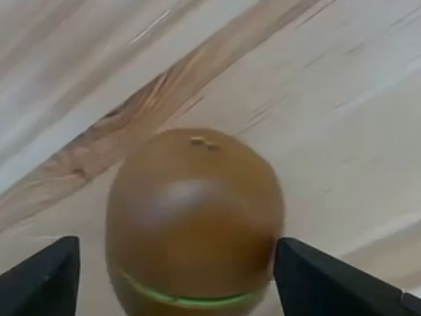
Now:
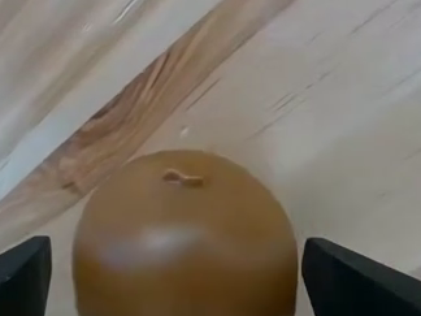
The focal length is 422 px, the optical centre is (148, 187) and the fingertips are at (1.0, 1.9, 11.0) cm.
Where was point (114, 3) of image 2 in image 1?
[132, 29]
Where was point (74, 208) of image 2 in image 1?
[83, 189]
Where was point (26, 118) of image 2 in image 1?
[49, 114]
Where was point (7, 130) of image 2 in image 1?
[32, 122]
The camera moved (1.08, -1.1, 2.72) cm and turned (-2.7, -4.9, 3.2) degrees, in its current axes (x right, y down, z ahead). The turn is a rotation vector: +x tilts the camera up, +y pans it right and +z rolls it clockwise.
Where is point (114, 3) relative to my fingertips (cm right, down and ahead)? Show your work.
In image 1: (132, 29)
Lens distortion: small
With the camera's turn undone = (132, 29) rotated by (2.7, 4.9, -3.2) degrees = (159, 6)
Disparity in x = 159 - 114 = 45 px
Pixels from centre = 159 - 148 = 11 px
Depth = (focal length · move right - pixels from centre · move ahead) / disparity = (422 · 1.08 - 11 · 2.72) / 45 = (455.76 - 29.92) / 45 = 425.84 / 45 = 9.5 cm
Right of the camera = (x - centre x) · depth / focal length = (114 - 148) · 9.5 / 422 = -0.8 cm
Down from the camera = (y - centre y) · depth / focal length = (3 - 187) · 9.5 / 422 = -4.1 cm
Offset = (right, down, depth) - fingertips = (-0.8, -4.1, 9.5) - (1.0, 1.9, 11.0) = (-1.8, -6.0, -1.5) cm
Between the fingers? no
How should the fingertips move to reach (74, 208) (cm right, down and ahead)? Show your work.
In image 1: (83, 189)
Lens distortion: small
With the camera's turn undone = (83, 189) rotated by (2.7, 4.9, -3.2) degrees = (119, 172)
Disparity in x = 119 - 74 = 45 px
Pixels from centre = 119 - 148 = -29 px
Depth = (focal length · move right - pixels from centre · move ahead) / disparity = (422 · 1.08 - (-29) · 2.72) / 45 = (455.76 - (-78.88)) / 45 = 534.64 / 45 = 11.9 cm
Right of the camera = (x - centre x) · depth / focal length = (74 - 148) · 11.9 / 422 = -2.1 cm
Down from the camera = (y - centre y) · depth / focal length = (208 - 187) · 11.9 / 422 = 0.6 cm
Offset = (right, down, depth) - fingertips = (-2.1, 0.6, 11.9) - (1.0, 1.9, 11.0) = (-3.1, -1.3, 0.9) cm
Between the fingers? maybe
